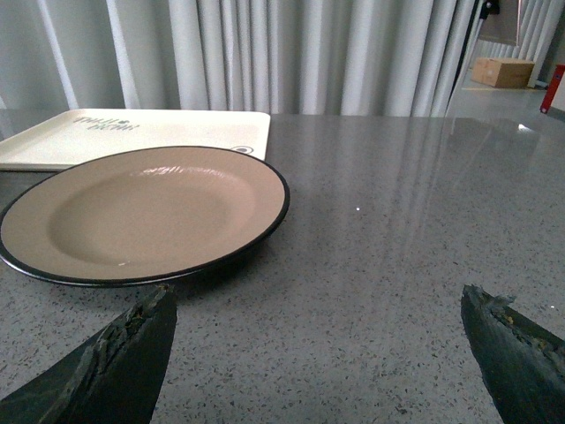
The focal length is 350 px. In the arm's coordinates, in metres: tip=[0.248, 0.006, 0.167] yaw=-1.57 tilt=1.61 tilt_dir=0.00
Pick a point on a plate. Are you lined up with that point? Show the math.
Plate: pixel (140, 213)
Spot straight below the gripper: below the image
Error right in the image ≈ -0.143 m
Error up in the image ≈ 0.215 m
Image right, in the arm's axes = (cos(yaw), sin(yaw)) = (cos(-1.57), sin(-1.57)) = (0.001, -1.000)
Image up, in the arm's axes = (-sin(yaw), cos(yaw)) = (1.000, 0.001)
Move = error right × image right + error up × image up = -0.143 × (0.001, -1.000) + 0.215 × (1.000, 0.001) = (0.215, 0.143) m
Goal = tip + move = (0.248, 0.006) + (0.215, 0.143) = (0.463, 0.149) m
Length of the move = √(0.215² + 0.143²) = 0.258 m
Lined up (within 0.02 m)? 0.258 ≥ 0.02, so no
